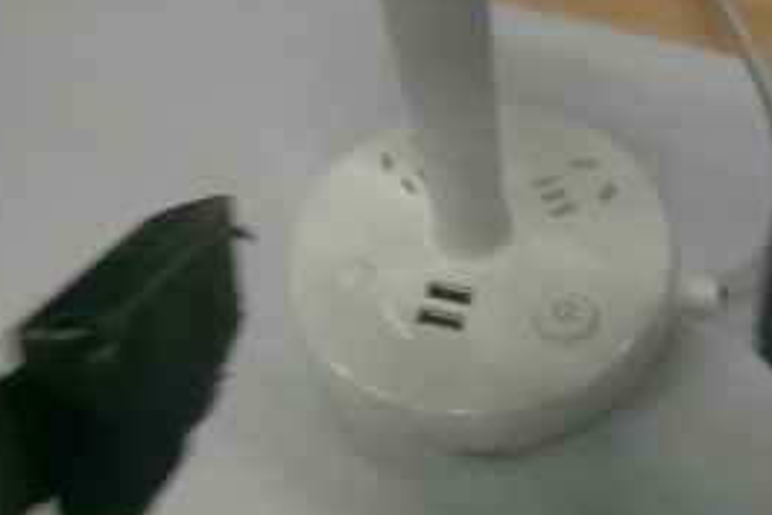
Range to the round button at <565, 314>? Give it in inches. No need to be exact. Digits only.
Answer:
7
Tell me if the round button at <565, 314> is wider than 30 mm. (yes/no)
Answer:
no
